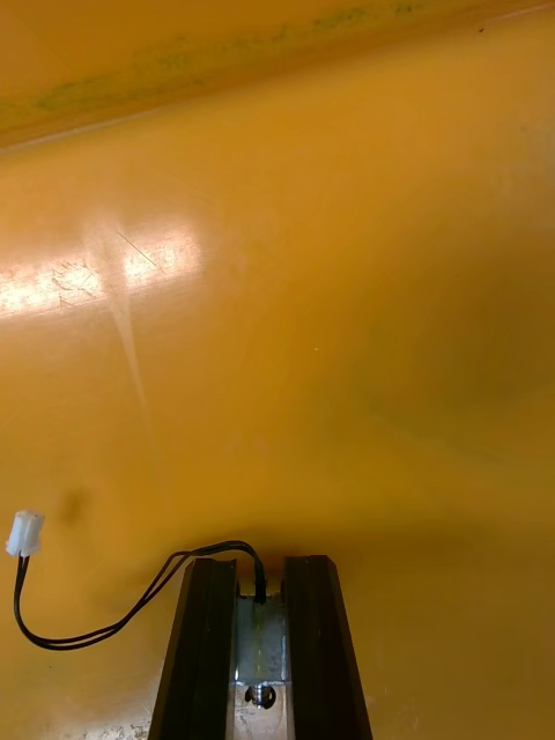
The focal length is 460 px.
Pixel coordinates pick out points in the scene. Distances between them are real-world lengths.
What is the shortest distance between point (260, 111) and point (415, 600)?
0.110 m

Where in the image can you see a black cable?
(121, 623)

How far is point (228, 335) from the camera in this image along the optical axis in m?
0.096

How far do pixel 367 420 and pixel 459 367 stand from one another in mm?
22

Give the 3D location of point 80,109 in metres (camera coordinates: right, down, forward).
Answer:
(-0.038, -0.051, 0.091)

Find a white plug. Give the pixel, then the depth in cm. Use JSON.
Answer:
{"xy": [22, 534], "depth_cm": 9.8}

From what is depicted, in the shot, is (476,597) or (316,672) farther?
(476,597)

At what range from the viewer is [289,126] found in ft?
0.300

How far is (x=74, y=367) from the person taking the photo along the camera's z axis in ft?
0.321

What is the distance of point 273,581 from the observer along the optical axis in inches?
4.00

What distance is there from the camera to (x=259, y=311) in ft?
0.313

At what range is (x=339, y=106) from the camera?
91 millimetres

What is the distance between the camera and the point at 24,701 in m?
0.106

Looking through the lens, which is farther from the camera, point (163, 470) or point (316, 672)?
point (163, 470)

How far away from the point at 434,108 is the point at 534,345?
53 mm

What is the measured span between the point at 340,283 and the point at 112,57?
0.060 metres

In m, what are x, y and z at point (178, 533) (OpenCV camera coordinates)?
(-0.020, 0.039, 0.101)

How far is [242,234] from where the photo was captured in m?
0.094
